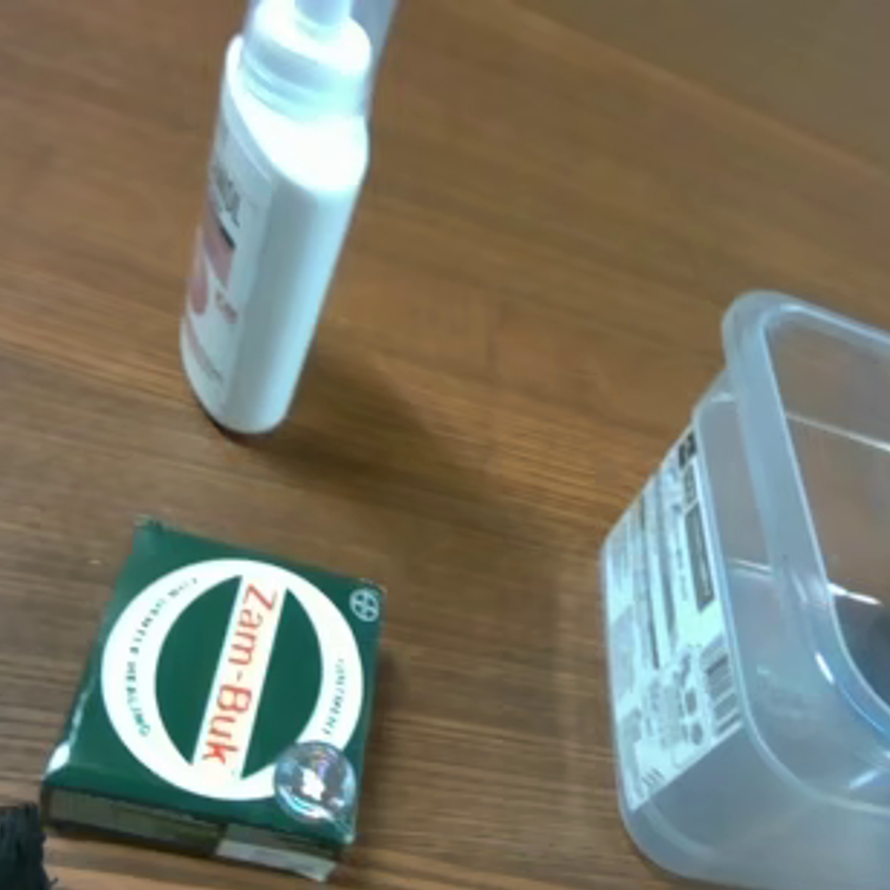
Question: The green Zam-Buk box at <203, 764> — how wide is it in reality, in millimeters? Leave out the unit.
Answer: 59

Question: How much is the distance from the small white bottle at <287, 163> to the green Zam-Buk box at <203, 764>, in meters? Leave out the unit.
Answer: 0.130

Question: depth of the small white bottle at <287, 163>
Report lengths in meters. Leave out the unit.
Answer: 0.207

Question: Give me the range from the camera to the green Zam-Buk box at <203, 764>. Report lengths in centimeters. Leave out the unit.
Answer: 19.0

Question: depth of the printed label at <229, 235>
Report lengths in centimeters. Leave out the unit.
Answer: 22.6

